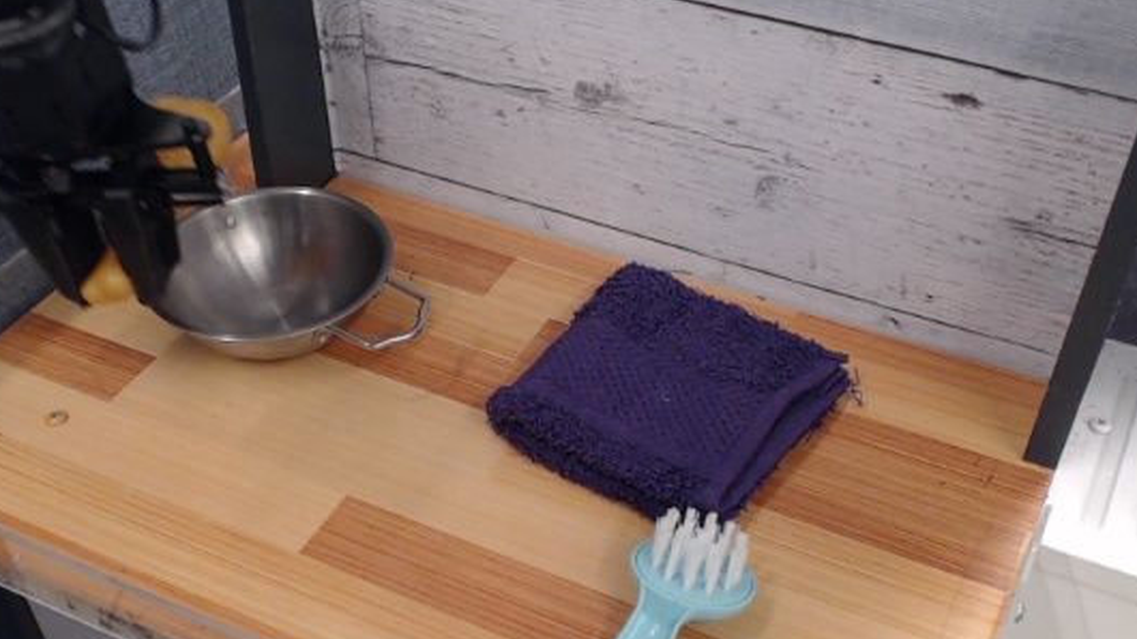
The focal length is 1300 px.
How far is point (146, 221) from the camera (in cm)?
44.9
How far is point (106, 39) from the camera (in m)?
0.442
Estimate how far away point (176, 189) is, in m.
0.448
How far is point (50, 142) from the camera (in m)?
0.431
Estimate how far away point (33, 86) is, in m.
0.415
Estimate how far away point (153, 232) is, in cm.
45.4
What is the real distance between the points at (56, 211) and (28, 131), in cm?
3.8
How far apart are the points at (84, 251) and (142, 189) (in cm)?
5.1
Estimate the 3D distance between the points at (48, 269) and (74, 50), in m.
0.084
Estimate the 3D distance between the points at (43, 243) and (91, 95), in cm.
5.8
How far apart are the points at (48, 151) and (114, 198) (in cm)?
2.5
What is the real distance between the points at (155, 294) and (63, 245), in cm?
3.6
